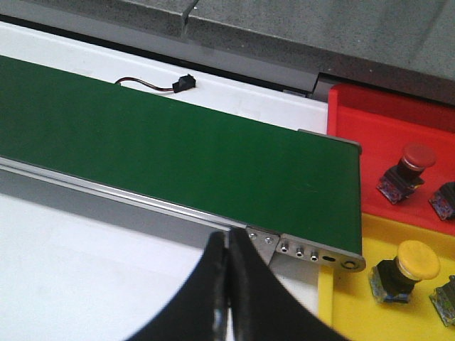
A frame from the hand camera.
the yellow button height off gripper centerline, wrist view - 12.3 cm down
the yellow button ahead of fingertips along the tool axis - 17.0 cm
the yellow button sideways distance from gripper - 16.9 cm to the right
